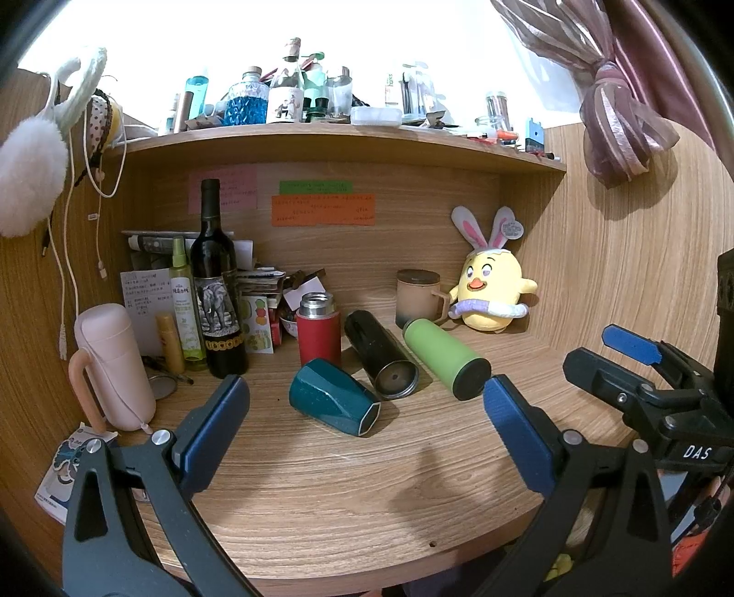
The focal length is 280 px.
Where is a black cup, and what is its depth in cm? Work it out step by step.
Position in the image: (381, 358)
Edge pixels: (361, 364), (398, 343)
Apparent size = sqrt((398 - 361)^2 + (364 - 343)^2) = 43 px
Real size ≈ 6.1 cm
Distance = focal length * real size / apparent size = 280 * 6.1 / 43 = 39.7 cm
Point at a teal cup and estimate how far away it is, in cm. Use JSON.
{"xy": [333, 403], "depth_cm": 28.4}
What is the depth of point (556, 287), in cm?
47.2
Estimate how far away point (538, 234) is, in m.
0.506
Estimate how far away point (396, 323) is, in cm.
60.6
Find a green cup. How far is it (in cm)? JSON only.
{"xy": [445, 356], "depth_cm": 37.6}
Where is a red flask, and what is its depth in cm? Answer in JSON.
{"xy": [319, 333], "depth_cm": 36.6}
